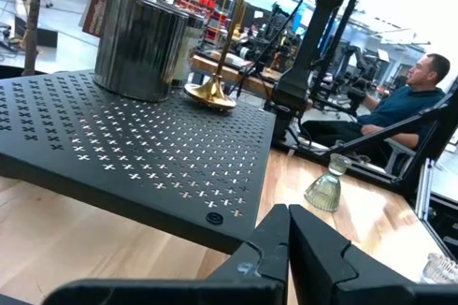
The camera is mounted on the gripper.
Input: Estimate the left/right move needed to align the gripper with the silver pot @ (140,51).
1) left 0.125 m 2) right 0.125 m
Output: 1)
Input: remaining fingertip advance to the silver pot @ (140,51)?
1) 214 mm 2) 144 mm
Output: 1)
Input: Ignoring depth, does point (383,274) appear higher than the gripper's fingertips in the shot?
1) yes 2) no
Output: 2)
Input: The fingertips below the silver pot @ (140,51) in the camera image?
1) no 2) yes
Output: 2)
